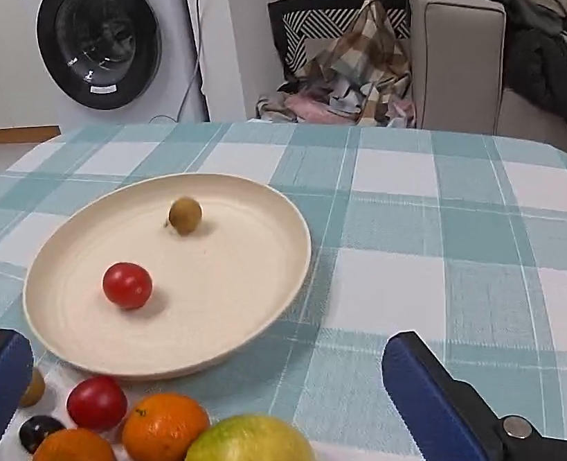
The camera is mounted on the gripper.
| point (530, 193) camera distance | 13 inches. |
| point (279, 406) compared to point (153, 67), nearer | Point (279, 406). |
| point (52, 47) z distance from camera | 46 inches. |
| point (36, 36) depth estimate | 47 inches. |
| farther one between point (401, 392) and point (376, 315) | Point (376, 315). |
| Distance (point (376, 315), point (153, 67)) | 45 inches. |
